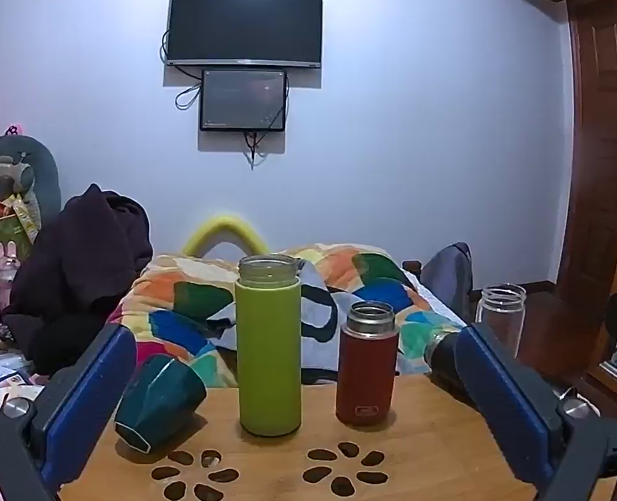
depth at point (181, 426) - 34 cm
camera-to-point (340, 255) distance - 113 cm
point (479, 196) distance from lens - 207 cm
straight-line distance point (479, 196) to point (340, 255) - 133 cm
point (238, 97) depth (from camera) - 165 cm
3D dist point (484, 193) to point (238, 97) - 147 cm
point (476, 103) to point (181, 426) dist - 216 cm
